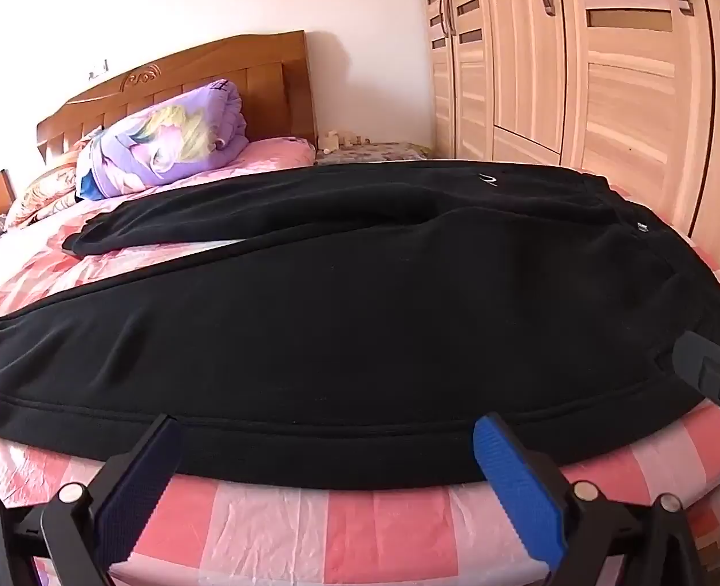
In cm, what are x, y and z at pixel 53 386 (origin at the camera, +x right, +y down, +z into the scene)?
(-23.8, 6.9, 19.1)

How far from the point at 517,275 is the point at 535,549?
22.5 cm

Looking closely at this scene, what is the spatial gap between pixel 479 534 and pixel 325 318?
0.163 m

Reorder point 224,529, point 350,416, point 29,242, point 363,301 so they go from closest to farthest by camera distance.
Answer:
point 224,529 → point 350,416 → point 363,301 → point 29,242

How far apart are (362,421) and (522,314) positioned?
13.4 centimetres

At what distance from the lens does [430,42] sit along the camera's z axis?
143.4cm

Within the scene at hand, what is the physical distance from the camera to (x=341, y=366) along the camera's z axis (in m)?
0.201

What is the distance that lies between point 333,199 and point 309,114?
1.518 m

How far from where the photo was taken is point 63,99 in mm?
1403

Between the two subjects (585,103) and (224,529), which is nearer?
(224,529)

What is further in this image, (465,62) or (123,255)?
(465,62)

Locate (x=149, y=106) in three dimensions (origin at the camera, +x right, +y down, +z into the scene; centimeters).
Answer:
(-108.4, -102.9, 144.8)

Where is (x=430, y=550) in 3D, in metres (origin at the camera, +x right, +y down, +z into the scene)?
(0.033, 0.108, 0.119)

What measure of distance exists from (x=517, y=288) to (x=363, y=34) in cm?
179.4

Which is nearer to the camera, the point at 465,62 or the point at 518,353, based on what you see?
the point at 518,353

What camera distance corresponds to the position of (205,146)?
42.87 inches

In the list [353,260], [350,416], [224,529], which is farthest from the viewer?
[353,260]

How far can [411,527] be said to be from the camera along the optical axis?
0.424ft

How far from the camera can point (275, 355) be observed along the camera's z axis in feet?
0.693

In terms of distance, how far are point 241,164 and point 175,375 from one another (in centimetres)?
116.9

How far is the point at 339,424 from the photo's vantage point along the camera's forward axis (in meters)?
0.169

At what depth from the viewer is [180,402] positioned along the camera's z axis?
183 millimetres

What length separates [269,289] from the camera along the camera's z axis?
0.269 m
